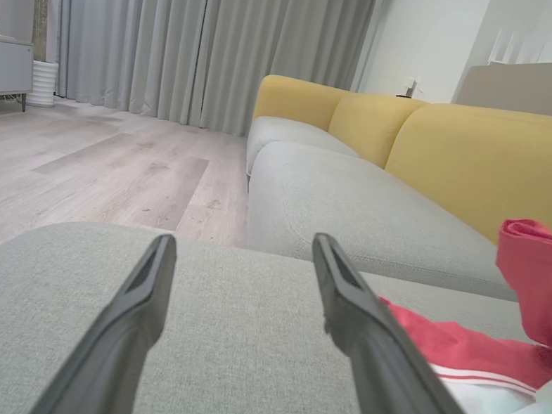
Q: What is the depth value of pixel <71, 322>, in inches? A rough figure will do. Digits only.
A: 10
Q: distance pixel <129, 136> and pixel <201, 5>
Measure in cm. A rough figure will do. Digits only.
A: 163
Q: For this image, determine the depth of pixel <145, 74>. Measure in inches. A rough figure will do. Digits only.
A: 133
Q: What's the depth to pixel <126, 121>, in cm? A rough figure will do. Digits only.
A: 296
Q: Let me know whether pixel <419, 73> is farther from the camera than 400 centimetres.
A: No.
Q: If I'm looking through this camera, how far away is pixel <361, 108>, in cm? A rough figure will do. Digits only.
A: 219
